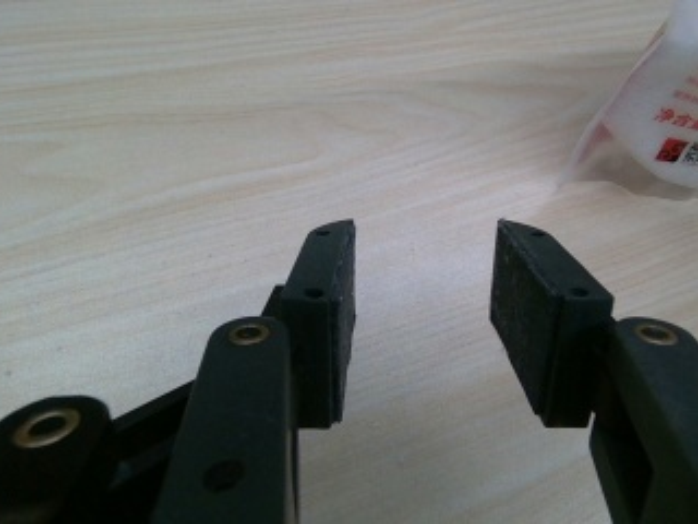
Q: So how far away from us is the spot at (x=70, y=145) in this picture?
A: 16.9 centimetres.
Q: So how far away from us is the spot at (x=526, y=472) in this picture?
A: 12.0 centimetres.
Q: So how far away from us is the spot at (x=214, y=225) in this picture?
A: 15.5 centimetres.
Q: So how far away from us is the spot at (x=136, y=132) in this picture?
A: 17.4 centimetres.
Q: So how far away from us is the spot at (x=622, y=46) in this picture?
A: 22.5 centimetres.
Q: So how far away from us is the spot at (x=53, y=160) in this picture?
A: 16.5 centimetres.
